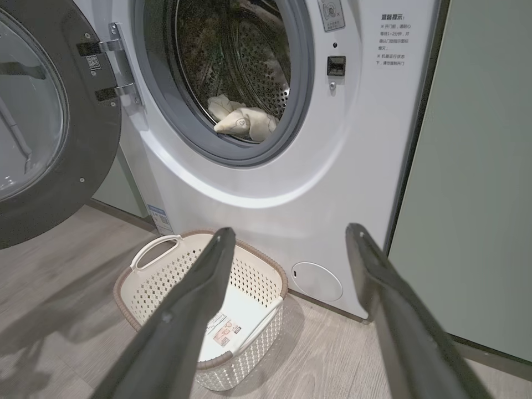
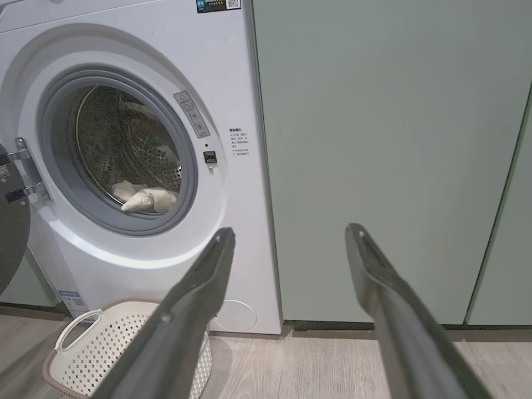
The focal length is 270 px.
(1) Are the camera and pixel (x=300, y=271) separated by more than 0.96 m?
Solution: no
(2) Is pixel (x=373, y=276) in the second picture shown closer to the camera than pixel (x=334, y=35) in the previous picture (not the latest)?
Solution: yes
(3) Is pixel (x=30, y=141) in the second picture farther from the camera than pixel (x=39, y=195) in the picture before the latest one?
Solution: yes
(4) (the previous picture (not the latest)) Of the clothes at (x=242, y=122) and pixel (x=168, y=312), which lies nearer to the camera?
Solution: pixel (x=168, y=312)
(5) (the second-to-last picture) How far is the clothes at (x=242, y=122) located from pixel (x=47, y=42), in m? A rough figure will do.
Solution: ~0.31 m
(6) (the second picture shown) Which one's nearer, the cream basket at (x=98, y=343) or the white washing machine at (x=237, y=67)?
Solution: the white washing machine
